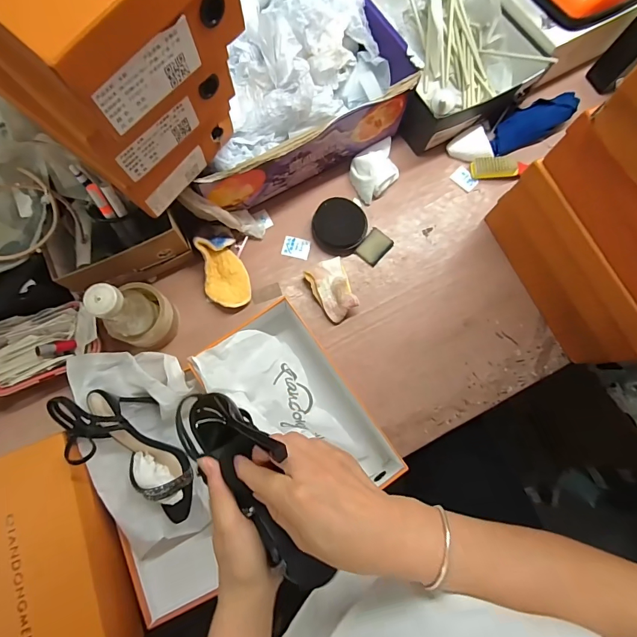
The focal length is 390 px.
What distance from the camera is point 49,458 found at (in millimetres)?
486

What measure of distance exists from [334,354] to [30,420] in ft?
1.534

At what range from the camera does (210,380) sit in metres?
0.503

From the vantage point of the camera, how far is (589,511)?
1245mm

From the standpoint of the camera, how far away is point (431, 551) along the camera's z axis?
290 mm

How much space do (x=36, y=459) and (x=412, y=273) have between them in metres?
0.610

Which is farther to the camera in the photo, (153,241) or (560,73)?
(560,73)

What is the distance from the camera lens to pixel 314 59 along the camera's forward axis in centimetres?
57.0

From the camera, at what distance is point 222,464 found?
336mm

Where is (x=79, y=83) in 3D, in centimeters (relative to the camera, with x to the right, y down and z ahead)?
(-17.4, -17.0, 26.3)

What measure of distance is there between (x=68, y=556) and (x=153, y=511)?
0.327 feet

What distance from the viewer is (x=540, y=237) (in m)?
0.568

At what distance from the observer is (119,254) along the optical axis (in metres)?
0.557

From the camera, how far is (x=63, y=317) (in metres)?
0.551

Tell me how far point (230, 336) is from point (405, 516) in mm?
320

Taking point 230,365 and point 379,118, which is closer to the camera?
point 230,365

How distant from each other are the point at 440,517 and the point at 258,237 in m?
0.497

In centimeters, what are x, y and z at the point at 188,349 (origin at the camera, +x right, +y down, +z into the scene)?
(-21.4, 4.8, 62.4)

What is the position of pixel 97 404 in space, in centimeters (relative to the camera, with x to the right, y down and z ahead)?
(-29.6, 11.3, 50.5)

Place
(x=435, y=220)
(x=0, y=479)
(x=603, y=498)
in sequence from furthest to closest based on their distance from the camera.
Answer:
(x=603, y=498)
(x=435, y=220)
(x=0, y=479)

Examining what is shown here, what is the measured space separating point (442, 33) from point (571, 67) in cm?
25.6

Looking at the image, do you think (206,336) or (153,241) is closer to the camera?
(153,241)

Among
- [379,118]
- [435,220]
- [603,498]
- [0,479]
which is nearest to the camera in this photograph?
[0,479]
